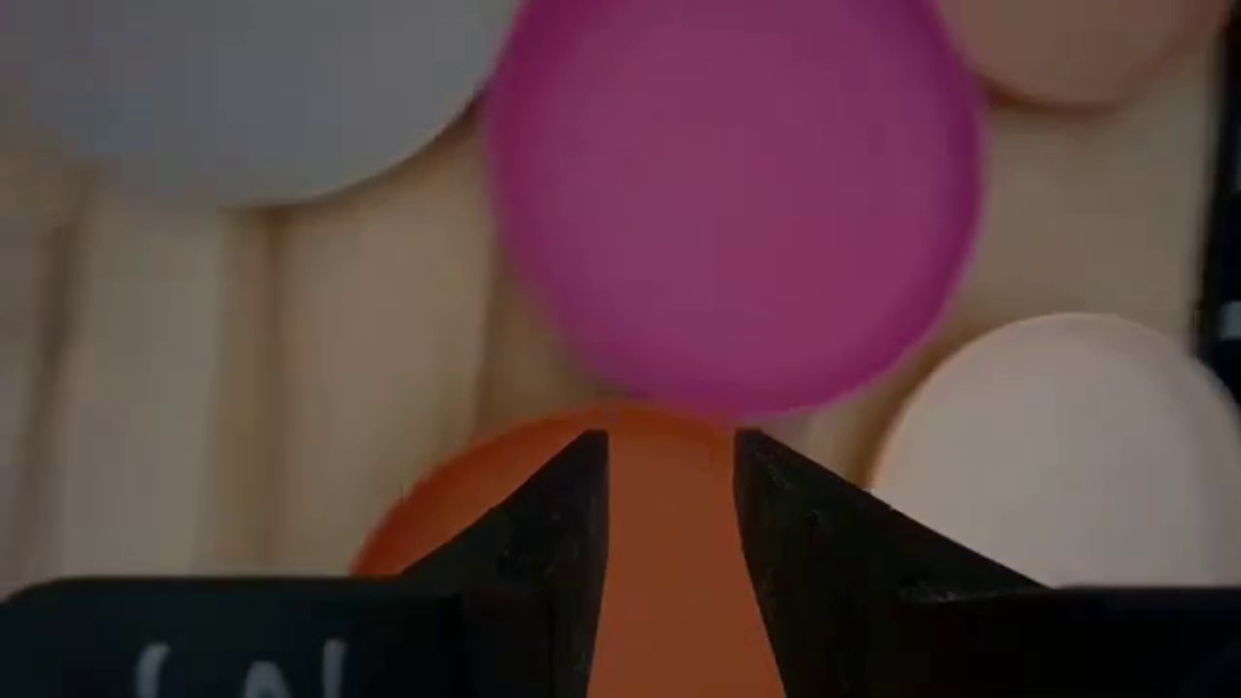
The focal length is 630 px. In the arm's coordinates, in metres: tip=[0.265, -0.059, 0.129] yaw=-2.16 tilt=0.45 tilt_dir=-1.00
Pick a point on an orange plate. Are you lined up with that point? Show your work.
Orange plate: pixel (683, 646)
Where the gripper would land: (584, 423)
Error right in the picture ≈ 0.041 m
Error up in the picture ≈ -0.092 m
Picture right, in the arm's axes = (cos(yaw), sin(yaw)) = (cos(-2.16), sin(-2.16)) = (-0.556, -0.831)
Picture up, in the arm's axes = (-sin(yaw), cos(yaw)) = (0.831, -0.556)
Move = error right × picture right + error up × picture up = 0.041 × (-0.556, -0.831) + (-0.092) × (0.831, -0.556) = (-0.099, 0.017) m
Target = tip + move = (0.265, -0.059) + (-0.099, 0.017) = (0.166, -0.042) m
Length of the move = √((-0.099)² + 0.017²) = 0.100 m
Lined up (within 0.02 m)? 0.100 ≥ 0.02, so no
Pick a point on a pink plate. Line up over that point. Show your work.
Pink plate: pixel (733, 148)
Where the gripper would land: (584, 423)
Error right in the picture ≈ 0.061 m
Error up in the picture ≈ 0.113 m
Picture right, in the arm's axes = (cos(yaw), sin(yaw)) = (cos(-2.16), sin(-2.16)) = (-0.556, -0.831)
Picture up, in the arm's axes = (-sin(yaw), cos(yaw)) = (0.831, -0.556)
Move = error right × picture right + error up × picture up = 0.061 × (-0.556, -0.831) + 0.113 × (0.831, -0.556) = (0.060, -0.114) m
Target = tip + move = (0.265, -0.059) + (0.060, -0.114) = (0.325, -0.173) m
Length of the move = √(0.060² + (-0.114)²) = 0.129 m
Lined up before moving (within 0.02 m)? 0.129 ≥ 0.02, so no
